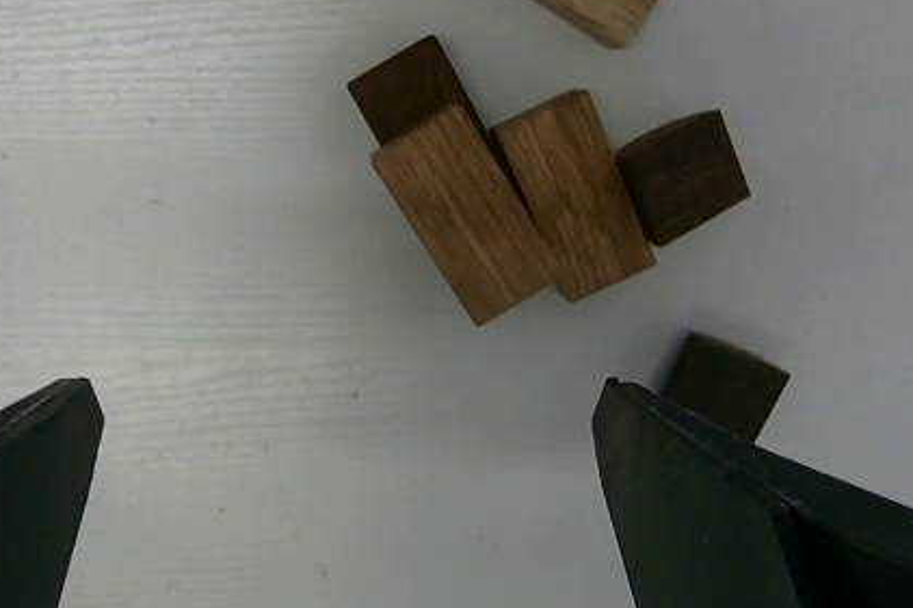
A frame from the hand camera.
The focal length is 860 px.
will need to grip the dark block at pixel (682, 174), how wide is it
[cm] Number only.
3.4
